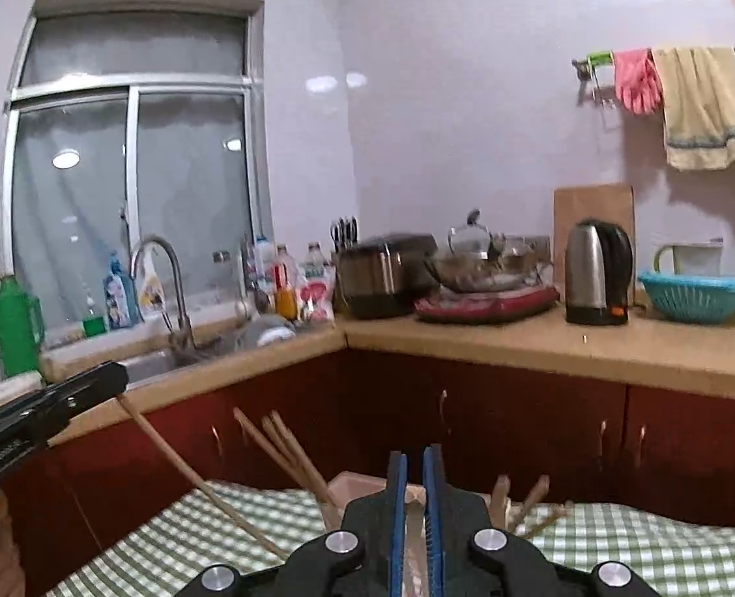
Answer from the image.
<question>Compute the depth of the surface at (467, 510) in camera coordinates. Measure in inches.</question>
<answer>3.2 in</answer>
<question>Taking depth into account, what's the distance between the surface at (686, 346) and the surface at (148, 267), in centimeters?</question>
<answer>154.5 cm</answer>
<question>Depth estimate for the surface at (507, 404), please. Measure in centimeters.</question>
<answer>71.7 cm</answer>
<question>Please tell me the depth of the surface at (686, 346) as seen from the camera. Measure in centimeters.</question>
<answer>53.5 cm</answer>
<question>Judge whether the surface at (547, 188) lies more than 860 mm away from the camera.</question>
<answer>yes</answer>
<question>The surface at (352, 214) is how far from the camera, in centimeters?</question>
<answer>182.6 cm</answer>
